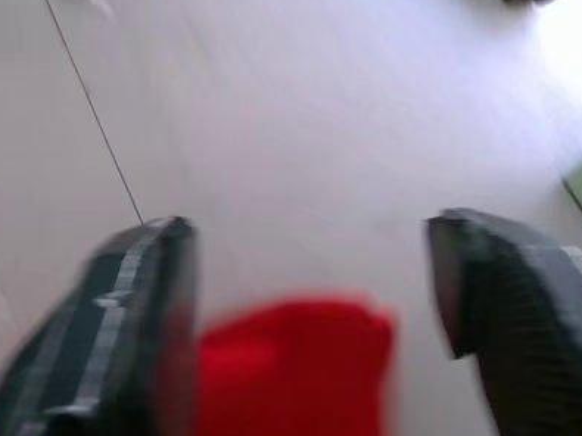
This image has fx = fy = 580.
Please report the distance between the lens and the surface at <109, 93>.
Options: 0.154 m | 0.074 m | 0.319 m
0.154 m
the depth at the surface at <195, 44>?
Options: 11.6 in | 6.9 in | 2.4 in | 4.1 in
6.9 in
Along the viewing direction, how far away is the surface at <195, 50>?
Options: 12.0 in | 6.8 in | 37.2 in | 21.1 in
6.8 in
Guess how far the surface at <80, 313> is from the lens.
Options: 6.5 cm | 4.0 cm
6.5 cm
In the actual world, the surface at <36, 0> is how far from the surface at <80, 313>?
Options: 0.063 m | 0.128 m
0.128 m
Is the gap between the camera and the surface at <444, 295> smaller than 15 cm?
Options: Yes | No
Yes
